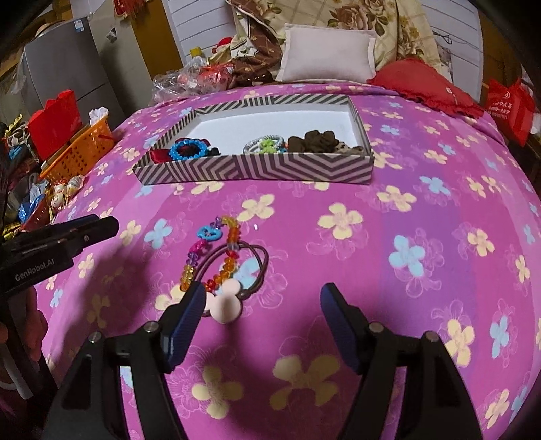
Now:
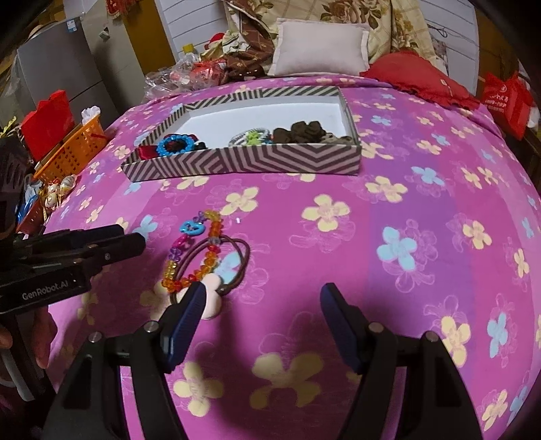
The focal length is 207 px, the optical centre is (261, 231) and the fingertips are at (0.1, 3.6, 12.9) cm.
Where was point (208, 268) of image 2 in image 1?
[227, 273]
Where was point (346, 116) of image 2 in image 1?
[357, 126]
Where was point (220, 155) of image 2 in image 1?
[236, 161]
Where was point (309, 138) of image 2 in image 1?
[323, 148]
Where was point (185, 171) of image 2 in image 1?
[199, 176]
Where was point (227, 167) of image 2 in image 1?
[242, 174]
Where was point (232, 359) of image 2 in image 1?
[251, 362]
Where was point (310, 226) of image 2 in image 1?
[326, 233]
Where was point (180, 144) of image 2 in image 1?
[193, 149]
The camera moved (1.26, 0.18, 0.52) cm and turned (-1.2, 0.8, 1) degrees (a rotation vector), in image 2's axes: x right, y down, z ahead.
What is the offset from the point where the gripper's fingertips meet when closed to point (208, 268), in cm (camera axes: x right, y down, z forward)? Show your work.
Match in image 1: (227, 273)
Lens distortion: small
Without the rotation = (227, 273) rotated by (1.2, -0.8, -1) degrees = (225, 269)
Parallax in x = 225 − 208 = 17 px
Pixels from centre = 225 − 261 = -36 px
Depth = (focal length × move right − pixels from centre × move ahead) ÷ parallax = (207 × 1.26 − (-36) × 0.52) ÷ 17 = (260.82 − (-18.72)) ÷ 17 = 279.54 ÷ 17 = 16.4 cm
Right of the camera ≈ -4.4 cm
Down from the camera ≈ 3.0 cm
From the fingertips = (right, down, depth) − fingertips = (-4.4, 3.0, 16.4) − (0.1, 3.6, 12.9) = (-4.5, -0.6, 3.5) cm
Between the fingers? no
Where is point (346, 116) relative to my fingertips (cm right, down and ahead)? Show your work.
Match in image 1: (357, 126)
Lens distortion: too large to triangulate
Estimated depth ≈ 23.4 cm
Right of the camera ≈ 11.7 cm
Down from the camera ≈ -15.7 cm
From the fingertips = (right, down, depth) − fingertips = (11.7, -15.7, 23.4) − (0.1, 3.6, 12.9) = (11.6, -19.3, 10.5) cm
Between the fingers? no
